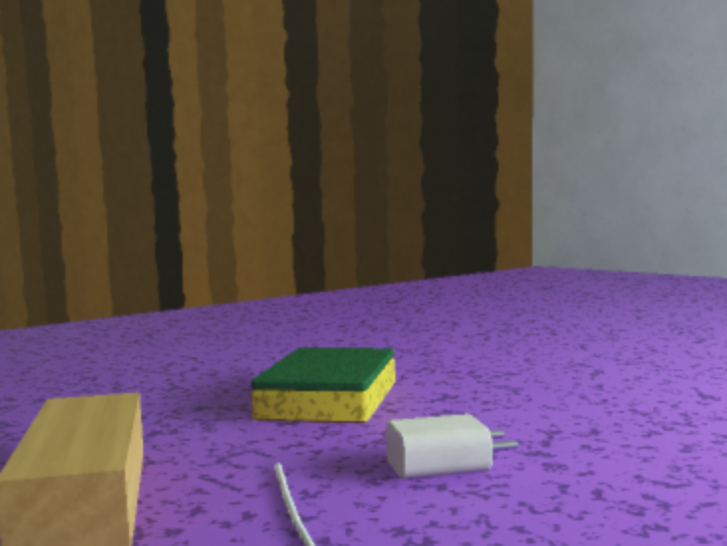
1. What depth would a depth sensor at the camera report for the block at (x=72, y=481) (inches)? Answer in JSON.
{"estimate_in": 12.3}
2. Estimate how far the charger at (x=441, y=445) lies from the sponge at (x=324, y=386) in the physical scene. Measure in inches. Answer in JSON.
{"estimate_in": 4.7}
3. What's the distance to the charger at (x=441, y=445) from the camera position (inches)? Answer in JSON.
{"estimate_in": 15.2}
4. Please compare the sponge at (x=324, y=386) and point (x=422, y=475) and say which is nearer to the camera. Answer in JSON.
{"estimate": "point (x=422, y=475)"}
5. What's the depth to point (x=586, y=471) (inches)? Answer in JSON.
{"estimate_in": 15.5}
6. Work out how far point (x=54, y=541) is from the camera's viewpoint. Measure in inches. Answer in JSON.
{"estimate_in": 12.3}
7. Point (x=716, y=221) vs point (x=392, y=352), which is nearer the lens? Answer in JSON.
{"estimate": "point (x=392, y=352)"}
